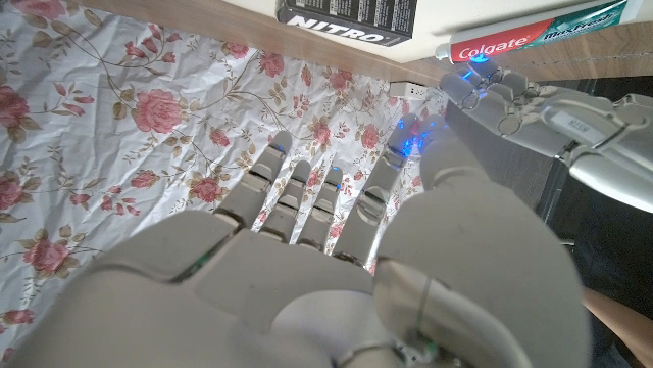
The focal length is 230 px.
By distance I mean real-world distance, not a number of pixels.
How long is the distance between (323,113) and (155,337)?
663mm

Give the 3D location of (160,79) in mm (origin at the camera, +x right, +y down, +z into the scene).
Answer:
(-332, -204, 446)

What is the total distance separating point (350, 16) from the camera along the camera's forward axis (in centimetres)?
20.2

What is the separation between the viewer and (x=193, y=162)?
517 millimetres

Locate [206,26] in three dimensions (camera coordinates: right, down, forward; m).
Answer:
(-0.224, -0.278, 0.414)

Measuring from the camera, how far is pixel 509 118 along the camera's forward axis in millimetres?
172

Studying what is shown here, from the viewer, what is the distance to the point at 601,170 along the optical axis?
0.148 metres

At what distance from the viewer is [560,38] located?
264mm

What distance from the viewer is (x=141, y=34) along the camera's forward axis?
0.418 m

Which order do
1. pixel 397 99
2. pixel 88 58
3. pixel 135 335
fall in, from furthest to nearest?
pixel 397 99 → pixel 88 58 → pixel 135 335

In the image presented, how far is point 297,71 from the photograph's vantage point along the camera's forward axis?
23.66 inches

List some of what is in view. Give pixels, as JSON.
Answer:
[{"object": "box", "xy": [347, 12]}]

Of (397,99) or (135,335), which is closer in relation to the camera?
(135,335)

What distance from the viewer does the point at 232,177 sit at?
56.2 cm

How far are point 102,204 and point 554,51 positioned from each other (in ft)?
2.864

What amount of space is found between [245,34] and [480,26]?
1.307 ft

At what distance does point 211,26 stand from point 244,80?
0.423 feet
